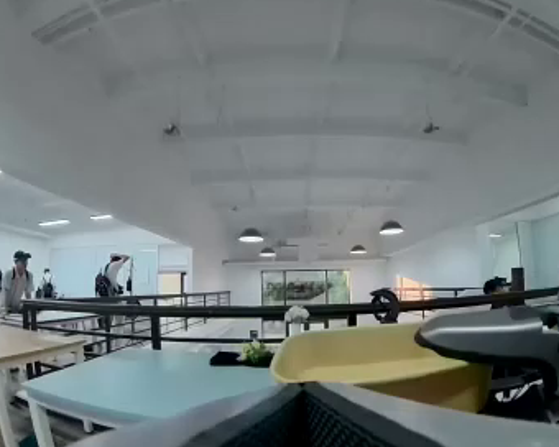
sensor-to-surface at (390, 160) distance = 5.06 m
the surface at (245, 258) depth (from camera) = 7.42 m
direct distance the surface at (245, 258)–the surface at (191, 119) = 4.49 m
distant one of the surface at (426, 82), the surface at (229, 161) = the surface at (229, 161)
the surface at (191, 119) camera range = 3.91 m
